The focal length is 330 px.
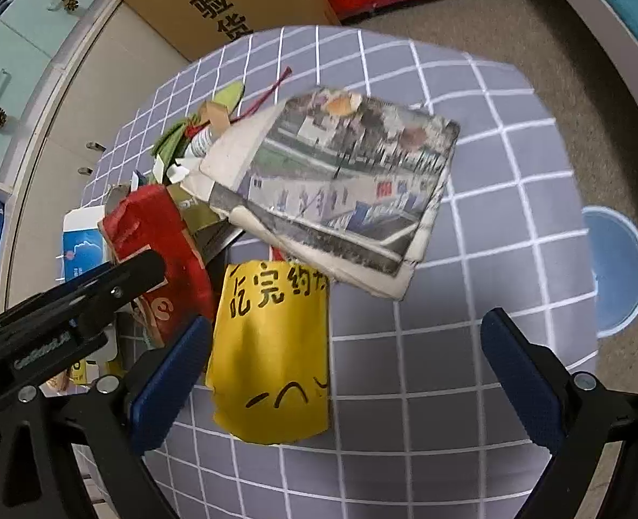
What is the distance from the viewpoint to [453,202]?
0.549 ft

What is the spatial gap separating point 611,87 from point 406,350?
117.3cm

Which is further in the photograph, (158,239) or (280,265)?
(158,239)

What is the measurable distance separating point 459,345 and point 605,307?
693 mm

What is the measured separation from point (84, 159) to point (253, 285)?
29.72 inches

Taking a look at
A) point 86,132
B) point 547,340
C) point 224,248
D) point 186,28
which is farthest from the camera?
point 186,28

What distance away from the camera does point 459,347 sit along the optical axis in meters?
0.151

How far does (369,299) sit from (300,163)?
8.7 centimetres

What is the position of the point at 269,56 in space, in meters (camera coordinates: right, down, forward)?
(-0.050, -0.188, 0.268)

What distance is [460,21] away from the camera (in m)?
0.948

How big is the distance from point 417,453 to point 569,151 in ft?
3.135

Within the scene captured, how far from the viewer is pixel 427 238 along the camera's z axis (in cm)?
16.9

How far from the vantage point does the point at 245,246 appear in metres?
0.226

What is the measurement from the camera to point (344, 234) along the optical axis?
17.4cm

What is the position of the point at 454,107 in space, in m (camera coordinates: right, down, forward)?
(0.082, -0.092, 0.177)

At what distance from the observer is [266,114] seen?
19.0 centimetres

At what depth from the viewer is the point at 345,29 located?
0.235 m

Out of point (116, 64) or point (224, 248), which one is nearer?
point (224, 248)

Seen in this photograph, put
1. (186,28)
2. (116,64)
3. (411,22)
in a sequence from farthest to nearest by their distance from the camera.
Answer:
(411,22), (186,28), (116,64)

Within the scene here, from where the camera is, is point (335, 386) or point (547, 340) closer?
point (547, 340)

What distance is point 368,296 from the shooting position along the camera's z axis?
0.179 meters

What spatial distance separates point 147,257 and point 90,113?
30.25 inches

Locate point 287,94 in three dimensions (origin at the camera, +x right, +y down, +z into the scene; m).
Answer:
(-0.027, -0.131, 0.244)
